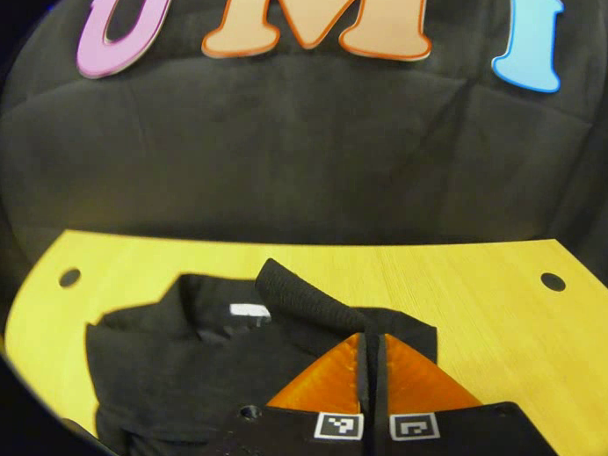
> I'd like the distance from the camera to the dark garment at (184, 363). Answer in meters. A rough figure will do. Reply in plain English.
The distance from the camera to the dark garment at (184, 363) is 0.25 meters.
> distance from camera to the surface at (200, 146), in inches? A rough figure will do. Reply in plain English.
In this image, the depth of the surface at (200, 146) is roughly 16 inches.
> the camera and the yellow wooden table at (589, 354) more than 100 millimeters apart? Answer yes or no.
Yes
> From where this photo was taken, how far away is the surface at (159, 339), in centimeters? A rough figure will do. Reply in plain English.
Seen from the camera, the surface at (159, 339) lies at a depth of 27 centimeters.
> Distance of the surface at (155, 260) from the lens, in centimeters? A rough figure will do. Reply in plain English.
In camera coordinates, the surface at (155, 260) has a depth of 42 centimeters.
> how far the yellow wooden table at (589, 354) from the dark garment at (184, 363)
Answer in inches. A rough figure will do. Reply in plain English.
The estimated distance from the dark garment at (184, 363) to the yellow wooden table at (589, 354) is 19 inches.
